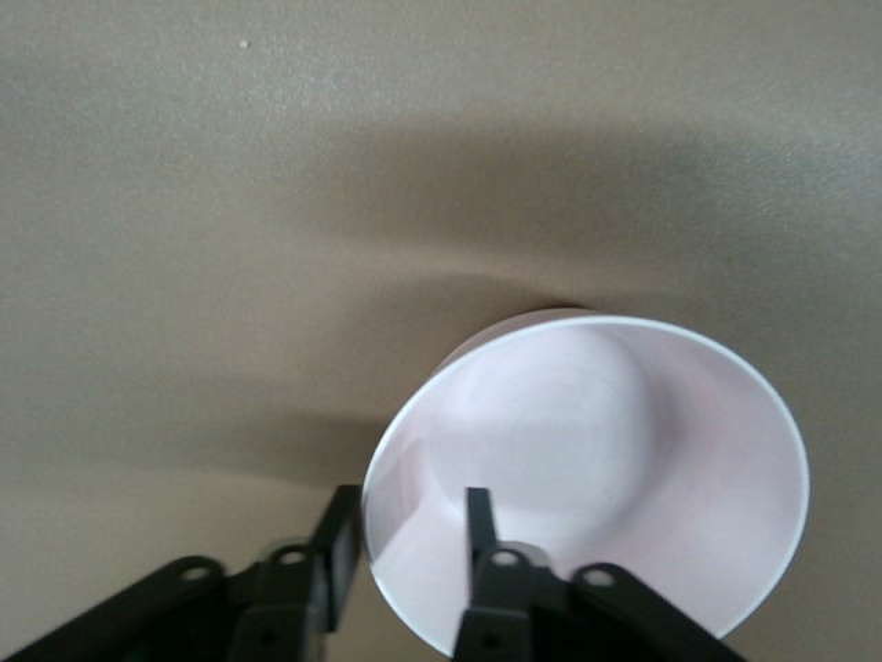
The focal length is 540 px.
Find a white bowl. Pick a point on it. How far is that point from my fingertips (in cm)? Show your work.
Where the fingertips would meet: pixel (411, 539), depth ≈ 16.4 cm
White bowl: pixel (629, 444), depth ≈ 17.5 cm
Ahead = object depth - fingertip depth = 17.5 - 16.4 = 1.1 cm
Right of the fingertips ≈ 7.1 cm
Down from the fingertips ≈ -2.7 cm
Total distance = √(ahead² + right² + down²) = √(1.1² + 7.1² + (-2.7)²) = 7.7 cm
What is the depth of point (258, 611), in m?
0.095
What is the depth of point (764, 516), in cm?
14.6
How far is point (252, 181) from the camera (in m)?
0.158
